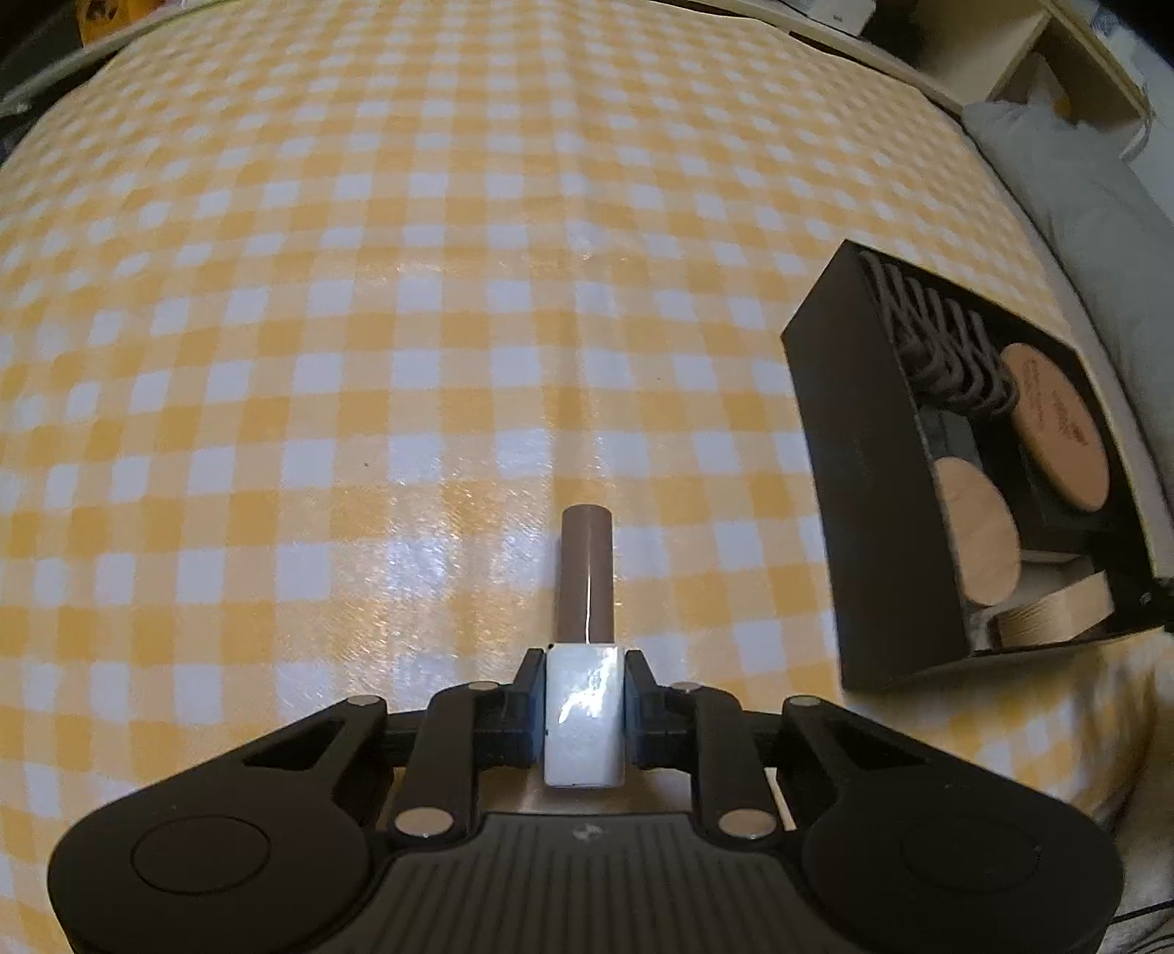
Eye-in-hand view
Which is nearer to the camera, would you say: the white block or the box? the white block
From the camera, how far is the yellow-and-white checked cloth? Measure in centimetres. 19.2 centimeters
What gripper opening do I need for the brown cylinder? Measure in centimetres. 1.6 centimeters
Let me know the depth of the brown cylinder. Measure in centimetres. 15.1 centimeters
